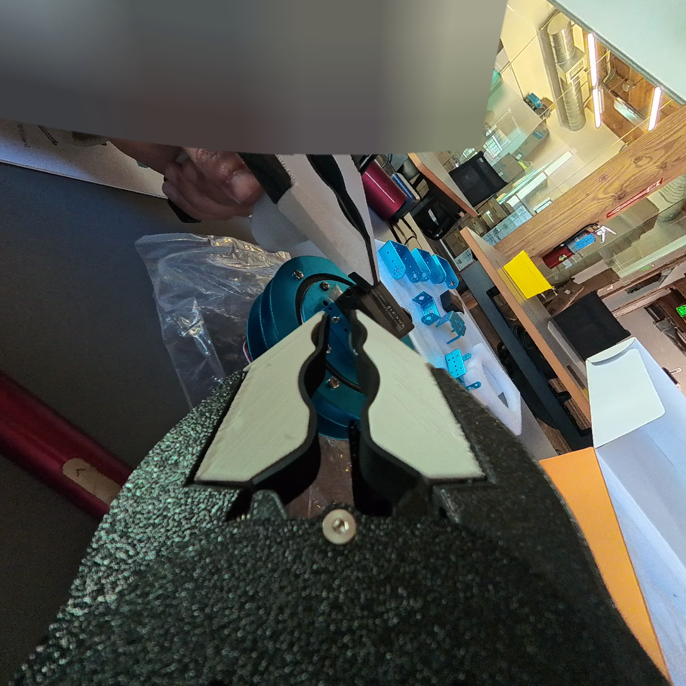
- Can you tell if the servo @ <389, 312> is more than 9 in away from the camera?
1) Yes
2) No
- 2) No
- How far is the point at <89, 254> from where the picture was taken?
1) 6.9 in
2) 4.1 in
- 1) 6.9 in
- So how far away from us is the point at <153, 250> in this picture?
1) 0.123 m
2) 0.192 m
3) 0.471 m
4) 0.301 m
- 2) 0.192 m
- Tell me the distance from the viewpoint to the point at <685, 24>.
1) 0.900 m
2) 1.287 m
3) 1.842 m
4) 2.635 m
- 4) 2.635 m
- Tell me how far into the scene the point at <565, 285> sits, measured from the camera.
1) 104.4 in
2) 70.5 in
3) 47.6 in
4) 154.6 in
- 4) 154.6 in
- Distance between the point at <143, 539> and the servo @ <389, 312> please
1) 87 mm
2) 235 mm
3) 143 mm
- 3) 143 mm
